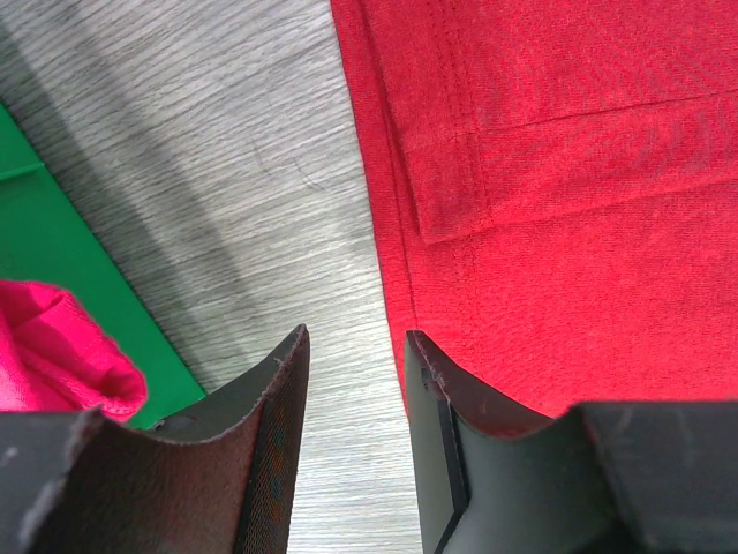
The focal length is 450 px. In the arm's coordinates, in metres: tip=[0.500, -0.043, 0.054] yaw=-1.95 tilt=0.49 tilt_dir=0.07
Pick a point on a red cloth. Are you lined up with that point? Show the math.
Red cloth: pixel (549, 143)
Spot straight below the gripper: (380, 287)
Error right in the picture ≈ 0.054 m
Error up in the picture ≈ 0.058 m
Picture right, in the arm's axes = (cos(yaw), sin(yaw)) = (cos(-1.95), sin(-1.95)) = (-0.370, -0.929)
Picture up, in the arm's axes = (-sin(yaw), cos(yaw)) = (0.929, -0.370)
Move = error right · picture right + error up · picture up = 0.054 · (-0.370, -0.929) + 0.058 · (0.929, -0.370) = (0.034, -0.072) m
Target = tip + move = (0.500, -0.043) + (0.034, -0.072) = (0.534, -0.115) m
Distance to move = √(0.034² + (-0.072)²) = 0.080 m
Lined up (within 0.02 m)? 0.080 ≥ 0.02, so no
